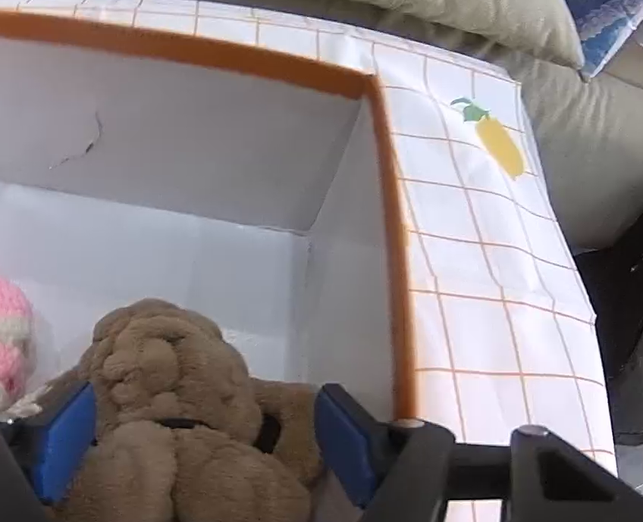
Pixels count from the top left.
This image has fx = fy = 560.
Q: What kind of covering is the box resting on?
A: A white tablecloth with an orange grid pattern
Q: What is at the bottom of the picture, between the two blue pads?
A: It is a brown plush toy with a bumpy, fluffy body.
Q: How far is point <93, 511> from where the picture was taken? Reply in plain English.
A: Its depth is about 13.1 cm.
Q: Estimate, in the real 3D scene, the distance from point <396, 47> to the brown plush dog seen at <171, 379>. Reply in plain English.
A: Estimated: 39.4 cm.
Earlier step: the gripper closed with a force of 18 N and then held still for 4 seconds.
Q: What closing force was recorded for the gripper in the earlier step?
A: 18 N
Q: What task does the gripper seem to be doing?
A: It seems to be picking up a soft toy from a box or placing it inside.
